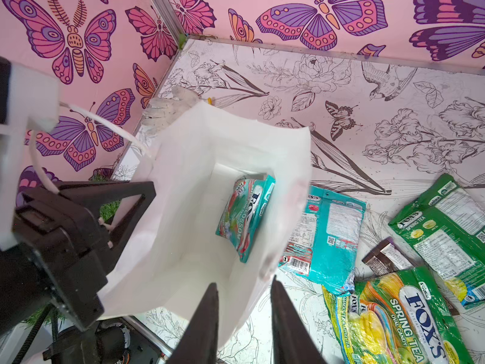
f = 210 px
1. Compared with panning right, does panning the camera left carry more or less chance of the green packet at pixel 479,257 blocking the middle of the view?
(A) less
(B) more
A
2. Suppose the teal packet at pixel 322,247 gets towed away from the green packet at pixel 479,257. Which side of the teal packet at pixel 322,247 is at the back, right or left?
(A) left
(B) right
B
